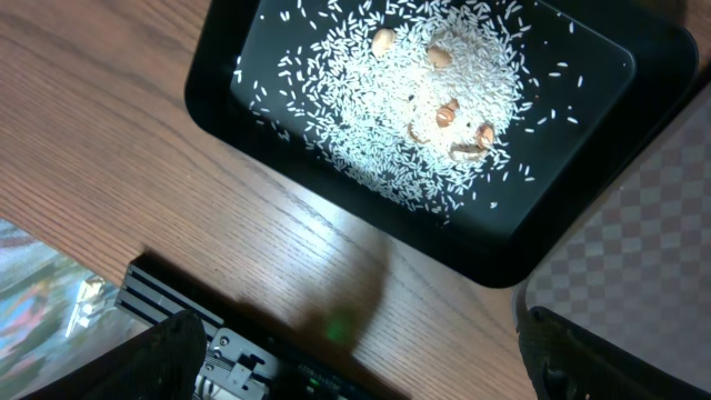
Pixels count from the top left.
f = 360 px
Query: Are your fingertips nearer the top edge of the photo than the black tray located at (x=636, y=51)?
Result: no
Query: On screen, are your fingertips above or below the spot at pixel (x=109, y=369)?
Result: above
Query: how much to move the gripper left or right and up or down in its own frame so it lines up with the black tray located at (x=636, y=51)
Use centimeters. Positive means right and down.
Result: 17.3, -5.8
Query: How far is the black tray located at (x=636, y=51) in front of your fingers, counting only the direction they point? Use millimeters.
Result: 170
